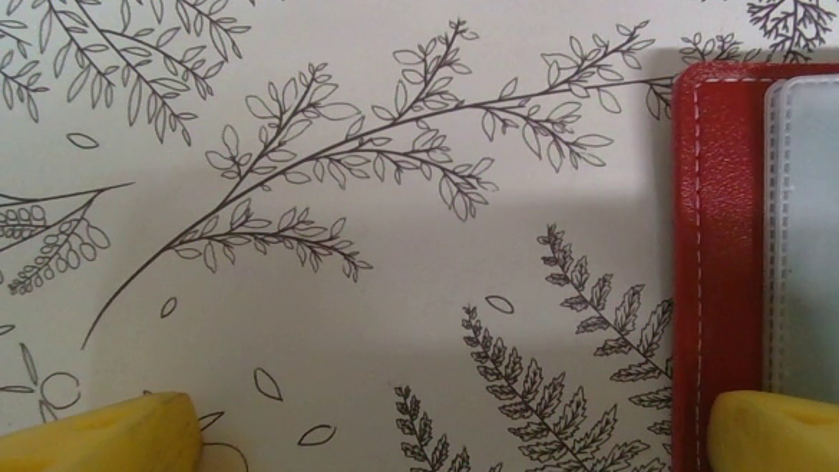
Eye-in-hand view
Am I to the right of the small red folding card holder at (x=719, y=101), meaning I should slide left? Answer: no
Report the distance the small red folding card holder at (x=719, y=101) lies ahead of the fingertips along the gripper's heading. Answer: 22 millimetres along the approach axis.
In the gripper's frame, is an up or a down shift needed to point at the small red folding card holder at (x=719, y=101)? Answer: Go up.
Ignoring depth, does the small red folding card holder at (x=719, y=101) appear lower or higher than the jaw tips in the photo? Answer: In the photo, the small red folding card holder at (x=719, y=101) appears higher than the jaw tips.
